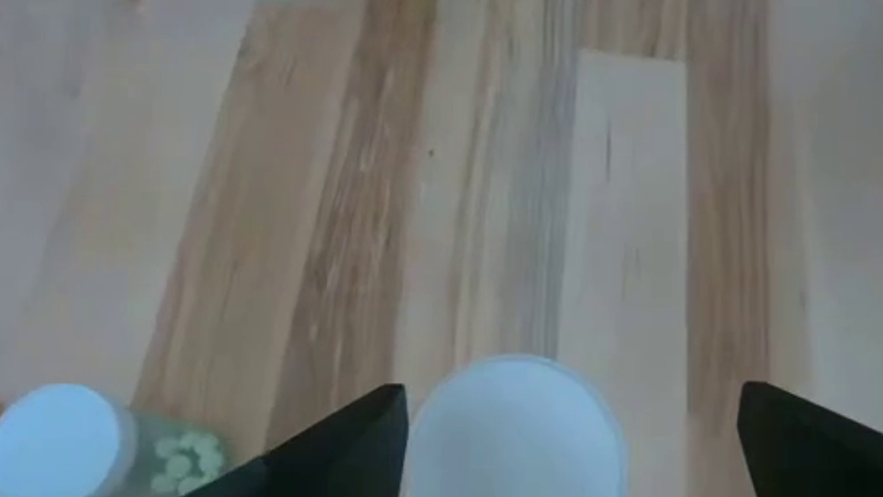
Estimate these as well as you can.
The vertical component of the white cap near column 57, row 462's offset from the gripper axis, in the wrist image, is 13 mm down.
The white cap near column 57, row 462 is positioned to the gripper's left.
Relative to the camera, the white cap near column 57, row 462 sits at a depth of 114 mm.
